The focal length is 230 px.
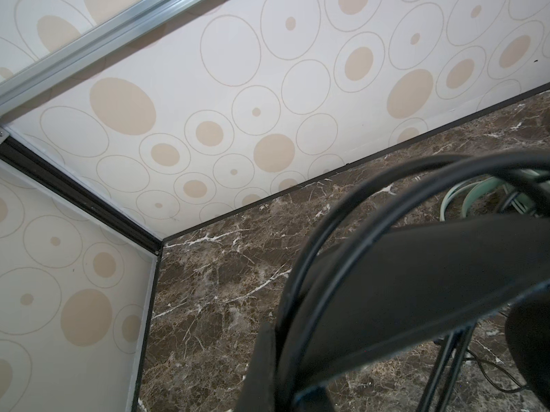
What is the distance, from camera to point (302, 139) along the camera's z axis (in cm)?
55.5

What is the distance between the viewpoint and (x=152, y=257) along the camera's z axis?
0.701m

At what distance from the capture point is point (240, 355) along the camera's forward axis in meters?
0.431

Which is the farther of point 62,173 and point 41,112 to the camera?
point 62,173

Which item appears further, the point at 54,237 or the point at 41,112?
the point at 54,237

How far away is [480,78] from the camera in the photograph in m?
0.511

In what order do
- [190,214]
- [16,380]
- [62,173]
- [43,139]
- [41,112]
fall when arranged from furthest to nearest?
1. [190,214]
2. [62,173]
3. [43,139]
4. [41,112]
5. [16,380]

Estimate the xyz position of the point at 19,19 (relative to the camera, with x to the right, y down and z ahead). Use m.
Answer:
(-0.358, -0.246, 0.334)

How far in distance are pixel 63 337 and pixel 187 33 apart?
1.806 ft

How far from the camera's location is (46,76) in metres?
0.361

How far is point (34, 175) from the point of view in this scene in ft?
1.544

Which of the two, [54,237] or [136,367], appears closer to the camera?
[54,237]

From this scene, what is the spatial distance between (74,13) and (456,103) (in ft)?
2.488

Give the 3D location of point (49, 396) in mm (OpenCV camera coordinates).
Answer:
(-371, 295, 391)

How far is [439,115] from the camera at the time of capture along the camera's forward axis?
22.17 inches

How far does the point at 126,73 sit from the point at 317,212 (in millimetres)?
443

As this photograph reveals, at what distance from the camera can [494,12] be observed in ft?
1.380

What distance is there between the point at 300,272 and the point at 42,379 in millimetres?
552

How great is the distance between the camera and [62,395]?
40.5cm

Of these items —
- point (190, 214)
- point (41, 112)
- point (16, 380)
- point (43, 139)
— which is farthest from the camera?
point (190, 214)

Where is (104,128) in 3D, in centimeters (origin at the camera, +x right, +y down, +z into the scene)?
(-33.2, -14.2, 46.1)

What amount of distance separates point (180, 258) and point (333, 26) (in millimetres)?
592

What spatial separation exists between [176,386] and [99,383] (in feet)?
0.530
